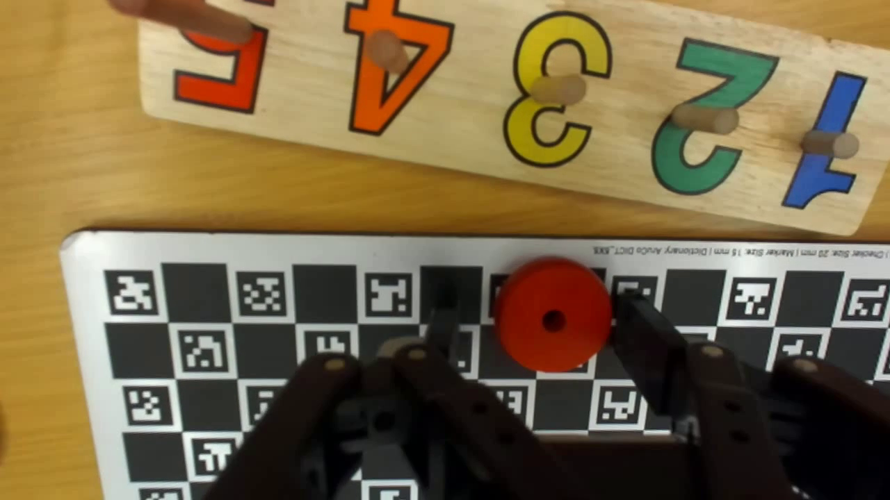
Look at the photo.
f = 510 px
Question: quick one: in the image, would the checkerboard at [205, 310] go down or up to get to the number board at [295, 87]?
Answer: up

Question: Moving the orange disc horizontally to reach the checkerboard at [205, 310]: right or left?
Answer: left

Question: On the screen, which way vertically is the orange disc from the number board at [295, 87]? Up or down?
Answer: down

Question: The number board at [295, 87] is where the orange disc has to end up. Which way does it move, left or right?
Answer: left

Question: Would the orange disc be narrow enough for fingers opened to 9 centimetres? (Y/N)
Answer: Y

